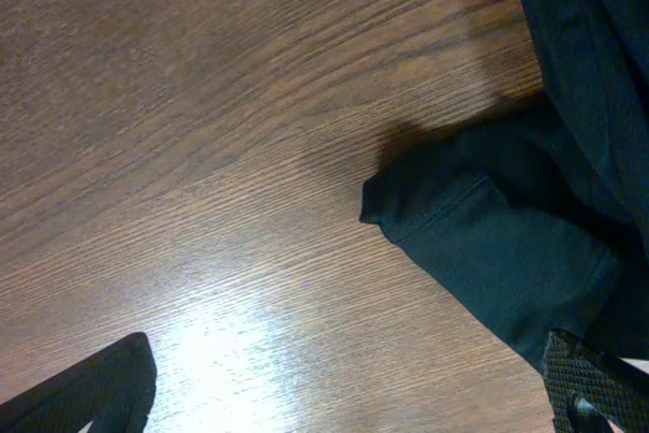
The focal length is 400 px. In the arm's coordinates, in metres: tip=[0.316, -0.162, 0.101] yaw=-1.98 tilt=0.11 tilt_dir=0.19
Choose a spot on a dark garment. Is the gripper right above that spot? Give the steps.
Dark garment: at (569, 215)
Going straight down, the gripper lands at: (362, 220)
Offset right in the image ~ 0.088 m
Offset up in the image ~ 0.003 m
Image right, in the arm's axes = (cos(yaw), sin(yaw)) = (cos(-1.98), sin(-1.98)) = (-0.398, -0.917)
Image up, in the arm's axes = (-sin(yaw), cos(yaw)) = (0.917, -0.398)
Move = offset right * image right + offset up * image up = 0.088 * (-0.398, -0.917) + 0.003 * (0.917, -0.398) = (-0.032, -0.082) m
Target = tip + move = (0.316, -0.162) + (-0.032, -0.082) = (0.284, -0.244) m
Length of the move = sqrt((-0.032)**2 + (-0.082)**2) = 0.088 m
Lined up (within 0.02 m)? 0.088 >= 0.02, so no
